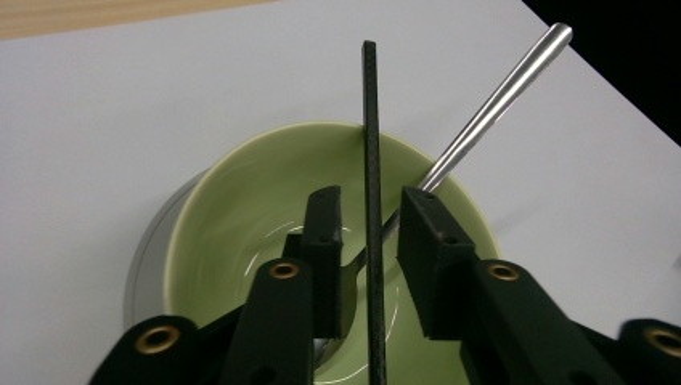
1. distance camera the spot at pixel (x=66, y=217)
16 centimeters.
2. Compute the depth of the spot at pixel (x=77, y=332) in camera coordinates.
15 centimeters.
3. Determine whether the spot at pixel (x=662, y=135) or the spot at pixel (x=320, y=79) is closer to the camera.
The spot at pixel (x=320, y=79).
4. Work out how far the spot at pixel (x=450, y=85) is from the camera's viewpoint.
29 centimeters.
